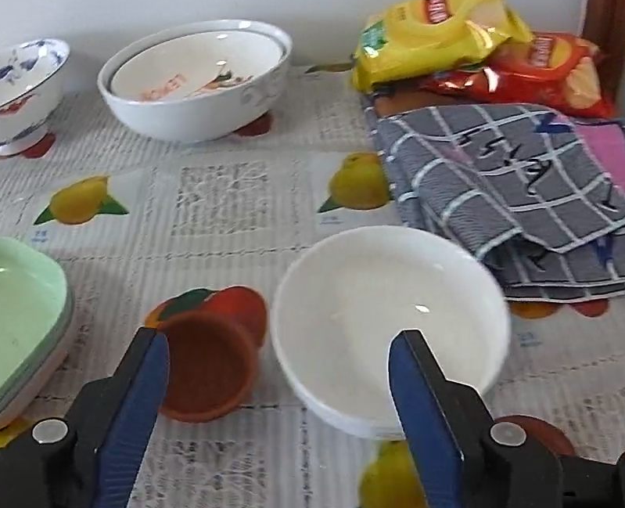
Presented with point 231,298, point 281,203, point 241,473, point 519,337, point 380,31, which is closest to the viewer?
point 241,473

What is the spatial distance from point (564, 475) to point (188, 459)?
0.22 meters

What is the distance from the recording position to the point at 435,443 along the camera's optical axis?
3.34 inches

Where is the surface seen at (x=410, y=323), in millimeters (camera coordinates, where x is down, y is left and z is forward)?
(42, -59, 284)

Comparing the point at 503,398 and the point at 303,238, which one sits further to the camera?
the point at 303,238

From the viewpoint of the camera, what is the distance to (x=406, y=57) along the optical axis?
0.44m

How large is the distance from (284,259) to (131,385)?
257 mm

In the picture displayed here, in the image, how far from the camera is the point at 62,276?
0.29 m

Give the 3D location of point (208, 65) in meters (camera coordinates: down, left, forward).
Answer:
(-0.214, 0.117, 0.512)

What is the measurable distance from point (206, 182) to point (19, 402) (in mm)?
236

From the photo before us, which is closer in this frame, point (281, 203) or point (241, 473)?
point (241, 473)

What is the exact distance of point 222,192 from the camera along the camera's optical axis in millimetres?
397

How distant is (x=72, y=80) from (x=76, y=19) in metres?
0.09

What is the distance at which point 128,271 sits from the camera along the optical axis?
0.34 metres

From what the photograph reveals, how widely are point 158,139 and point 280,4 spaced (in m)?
0.23

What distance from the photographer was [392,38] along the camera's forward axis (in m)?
0.44

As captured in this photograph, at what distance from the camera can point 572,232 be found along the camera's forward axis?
313 millimetres

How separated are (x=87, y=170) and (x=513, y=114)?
39.8 centimetres

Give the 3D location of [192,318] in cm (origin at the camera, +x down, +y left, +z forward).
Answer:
(3.9, 7.0, 27.7)

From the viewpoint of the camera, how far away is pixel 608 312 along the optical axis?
299 millimetres

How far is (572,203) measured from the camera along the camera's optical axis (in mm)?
335

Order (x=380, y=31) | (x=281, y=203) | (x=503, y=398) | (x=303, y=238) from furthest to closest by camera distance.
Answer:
(x=380, y=31), (x=281, y=203), (x=303, y=238), (x=503, y=398)

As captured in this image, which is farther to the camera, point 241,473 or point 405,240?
point 405,240
